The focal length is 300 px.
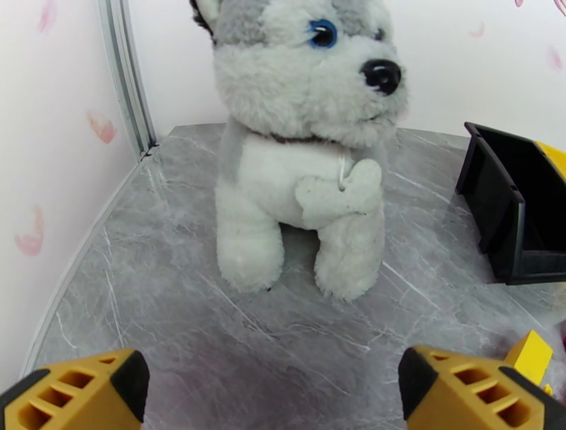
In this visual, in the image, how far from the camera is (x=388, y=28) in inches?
4.77

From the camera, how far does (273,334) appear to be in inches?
7.71

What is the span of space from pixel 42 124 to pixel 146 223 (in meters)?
0.184

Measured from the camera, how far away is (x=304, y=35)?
105 mm

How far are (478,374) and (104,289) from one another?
268mm

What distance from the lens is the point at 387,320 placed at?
19.7 centimetres

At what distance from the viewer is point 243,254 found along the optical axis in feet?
0.682

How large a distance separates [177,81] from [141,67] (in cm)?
6.9

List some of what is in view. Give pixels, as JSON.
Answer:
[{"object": "yellow lego", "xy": [530, 353]}]

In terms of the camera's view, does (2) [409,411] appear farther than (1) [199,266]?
No

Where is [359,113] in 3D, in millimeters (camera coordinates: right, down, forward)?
(36, -46, 117)

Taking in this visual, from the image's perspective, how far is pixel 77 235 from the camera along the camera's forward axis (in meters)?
0.324

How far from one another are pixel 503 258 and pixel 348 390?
0.560ft

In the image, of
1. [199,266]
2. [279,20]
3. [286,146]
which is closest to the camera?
[279,20]

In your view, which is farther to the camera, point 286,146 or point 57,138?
point 57,138

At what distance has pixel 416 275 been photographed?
223 millimetres

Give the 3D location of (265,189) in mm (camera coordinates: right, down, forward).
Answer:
(-5, -19, 177)

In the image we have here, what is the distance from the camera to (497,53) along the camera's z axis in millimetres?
292
